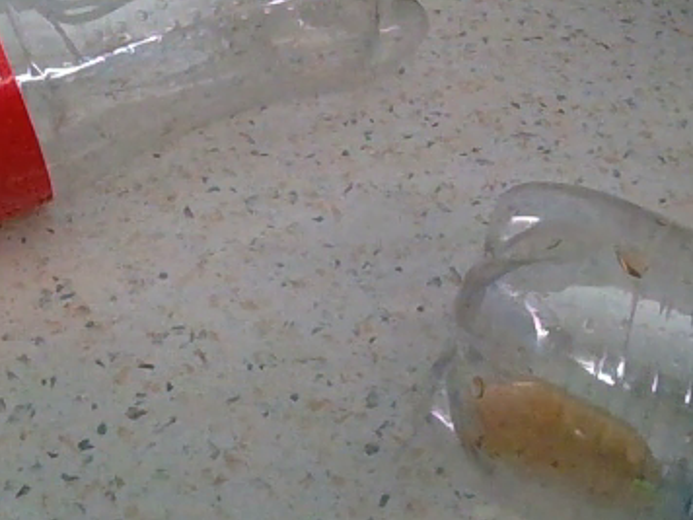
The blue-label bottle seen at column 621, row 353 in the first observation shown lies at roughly 5 in from the camera.
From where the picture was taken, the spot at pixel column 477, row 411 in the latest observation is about 6 in away.
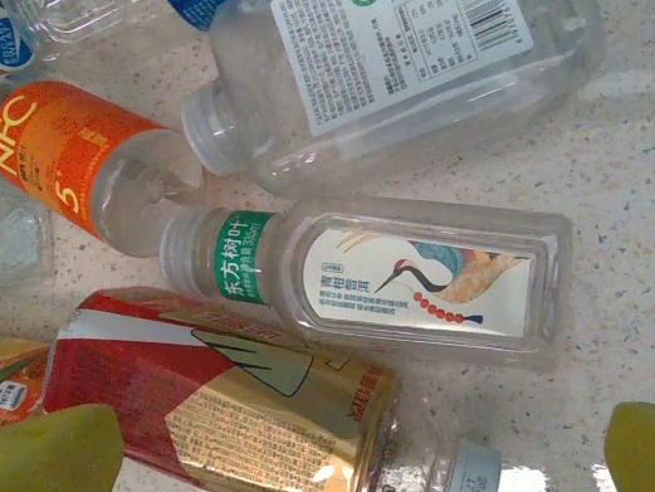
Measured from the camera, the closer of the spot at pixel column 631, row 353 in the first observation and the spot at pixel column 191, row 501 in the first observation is the spot at pixel column 631, row 353 in the first observation.
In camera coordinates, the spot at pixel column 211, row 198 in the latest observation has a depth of 10 in.
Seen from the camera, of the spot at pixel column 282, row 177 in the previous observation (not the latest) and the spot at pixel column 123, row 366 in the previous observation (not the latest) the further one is the spot at pixel column 282, row 177 in the previous observation (not the latest).
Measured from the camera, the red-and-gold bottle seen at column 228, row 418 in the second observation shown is 7 in away.
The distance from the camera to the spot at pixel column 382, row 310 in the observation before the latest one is 8 in.
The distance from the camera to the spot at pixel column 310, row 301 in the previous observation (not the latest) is 8 in.
